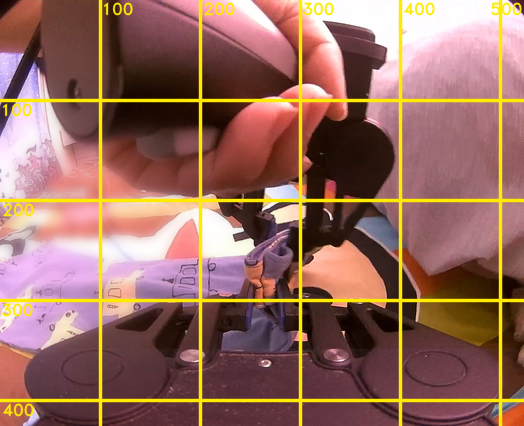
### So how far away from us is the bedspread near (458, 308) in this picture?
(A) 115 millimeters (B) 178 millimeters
B

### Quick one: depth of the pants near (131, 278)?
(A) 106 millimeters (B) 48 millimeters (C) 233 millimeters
C

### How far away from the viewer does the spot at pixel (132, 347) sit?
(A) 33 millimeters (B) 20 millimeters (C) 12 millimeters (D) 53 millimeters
D

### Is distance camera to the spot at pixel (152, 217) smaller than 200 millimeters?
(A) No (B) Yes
A

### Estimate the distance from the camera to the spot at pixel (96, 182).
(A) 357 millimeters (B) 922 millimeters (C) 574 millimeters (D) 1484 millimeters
C

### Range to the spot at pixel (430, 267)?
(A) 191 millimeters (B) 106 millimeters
A

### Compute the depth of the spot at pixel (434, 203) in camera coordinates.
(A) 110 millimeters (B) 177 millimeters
B

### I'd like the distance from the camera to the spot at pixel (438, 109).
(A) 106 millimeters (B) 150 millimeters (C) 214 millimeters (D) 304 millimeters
B

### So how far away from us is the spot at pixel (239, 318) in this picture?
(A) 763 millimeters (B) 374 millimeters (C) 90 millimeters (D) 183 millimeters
C

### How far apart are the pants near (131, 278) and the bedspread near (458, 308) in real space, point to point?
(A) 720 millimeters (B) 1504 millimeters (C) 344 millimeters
C

